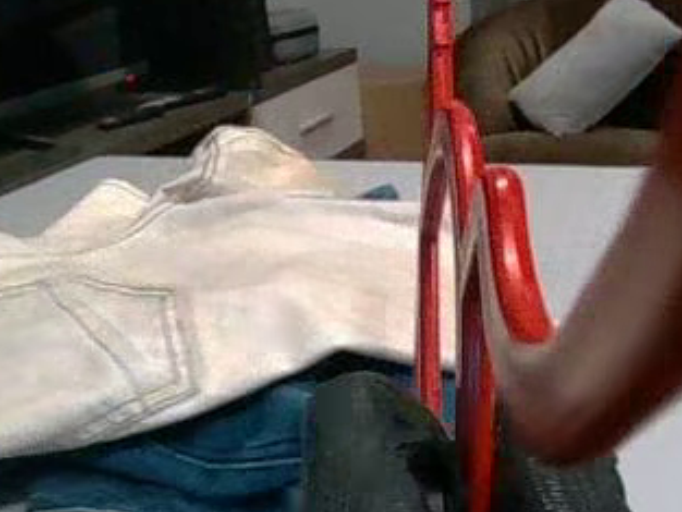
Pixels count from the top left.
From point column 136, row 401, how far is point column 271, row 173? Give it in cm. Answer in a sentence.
A string stretched from point column 136, row 401 to point column 271, row 173 would measure 38.2 cm.
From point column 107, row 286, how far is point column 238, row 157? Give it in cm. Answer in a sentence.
A string stretched from point column 107, row 286 to point column 238, row 157 would measure 27.6 cm.
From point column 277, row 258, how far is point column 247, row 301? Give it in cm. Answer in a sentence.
A string stretched from point column 277, row 258 to point column 247, row 301 would measure 8.2 cm.
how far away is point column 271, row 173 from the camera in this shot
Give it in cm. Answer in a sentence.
In camera coordinates, point column 271, row 173 has a depth of 71.1 cm.
